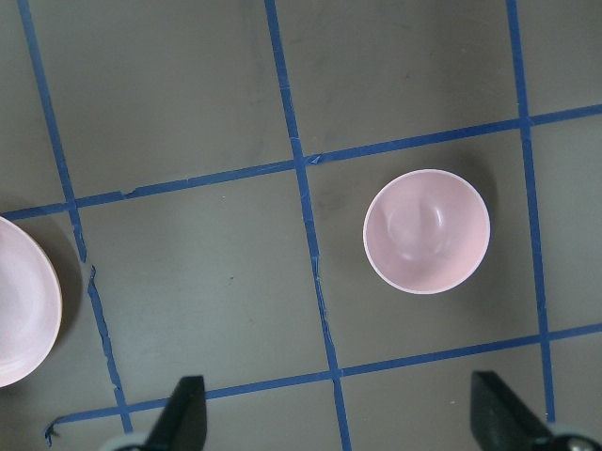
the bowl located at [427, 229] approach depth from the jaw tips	31 cm
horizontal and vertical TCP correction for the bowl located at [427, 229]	right by 12 cm; up by 2 cm
